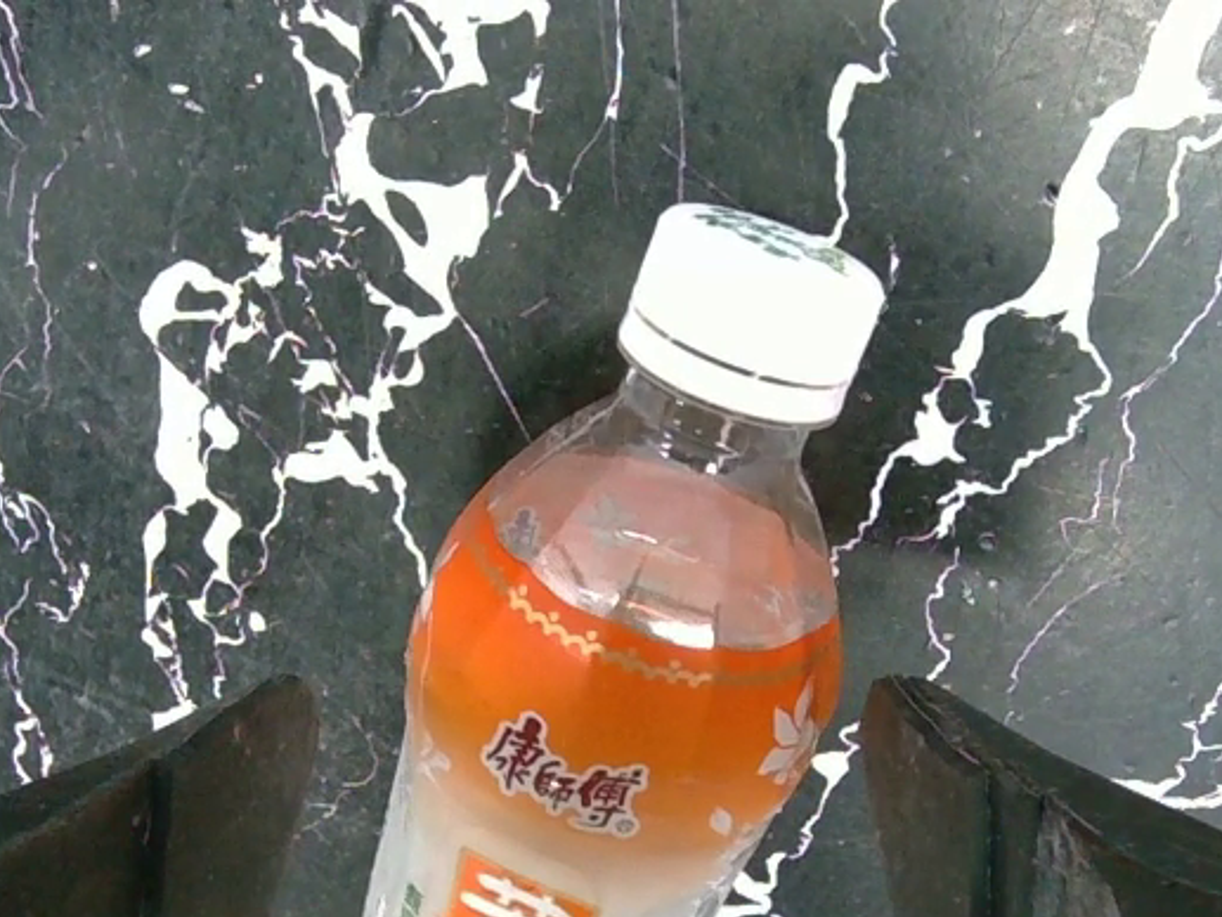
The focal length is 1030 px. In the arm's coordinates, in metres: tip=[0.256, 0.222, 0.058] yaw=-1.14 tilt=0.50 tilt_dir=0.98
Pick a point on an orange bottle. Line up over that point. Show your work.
Orange bottle: pixel (622, 686)
Spot straight below the gripper: (585, 695)
Gap right in the picture ≈ 0.010 m
Gap up in the picture ≈ 0.014 m
Picture right, in the arm's axes = (cos(yaw), sin(yaw)) = (cos(-1.14), sin(-1.14)) = (0.418, -0.909)
Picture up, in the arm's axes = (-sin(yaw), cos(yaw)) = (0.909, 0.418)
Move = gap right × picture right + gap up × picture up = 0.010 × (0.418, -0.909) + 0.014 × (0.909, 0.418) = (0.017, -0.003) m
Goal = tip + move = (0.256, 0.222) + (0.017, -0.003) = (0.273, 0.219) m
Distance to move = √(0.017² + (-0.003)²) = 0.017 m
Lined up before the move (within 0.02 m)? 0.017 < 0.02, so yes
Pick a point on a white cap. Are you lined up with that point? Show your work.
White cap: pixel (755, 306)
Spot straight below the gripper: (585, 695)
Gap right in the picture ≈ 0.021 m
Gap up in the picture ≈ 0.058 m
Picture right, in the arm's axes = (cos(yaw), sin(yaw)) = (cos(-1.14), sin(-1.14)) = (0.418, -0.909)
Picture up, in the arm's axes = (-sin(yaw), cos(yaw)) = (0.909, 0.418)
Move = gap right × picture right + gap up × picture up = 0.021 × (0.418, -0.909) + 0.058 × (0.909, 0.418) = (0.062, 0.005) m
Goal = tip + move = (0.256, 0.222) + (0.062, 0.005) = (0.318, 0.227) m
Distance to move = √(0.062² + 0.005²) = 0.062 m
Lined up (within 0.02 m)? 0.062 ≥ 0.02, so no
